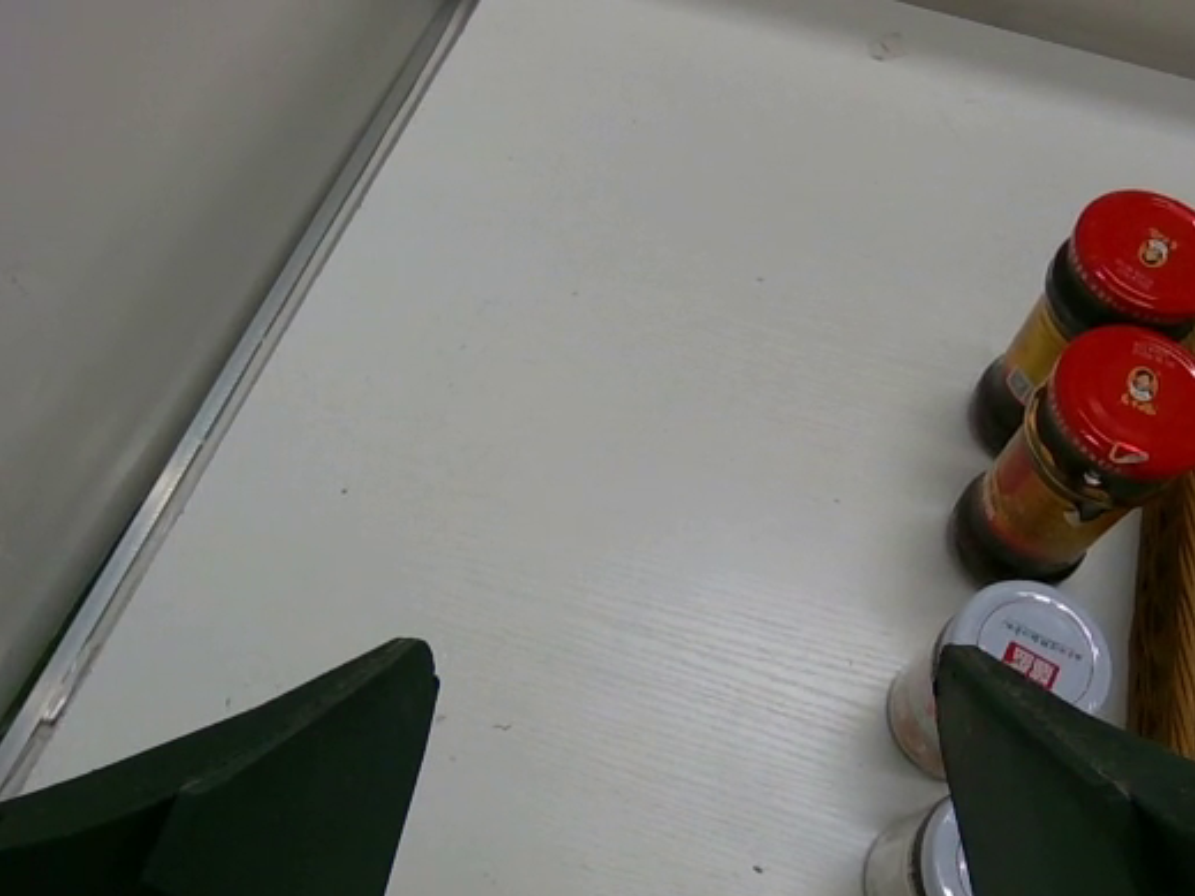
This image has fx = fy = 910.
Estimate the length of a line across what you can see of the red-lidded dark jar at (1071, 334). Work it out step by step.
Real size ≈ 14.6 cm
Edges: (975, 431), (1193, 213)
Size in pixels = √((1193 − 975)² + (431 − 213)²) = 308 px
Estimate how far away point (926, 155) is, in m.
0.56
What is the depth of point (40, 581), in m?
0.43
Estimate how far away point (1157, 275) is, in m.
0.36
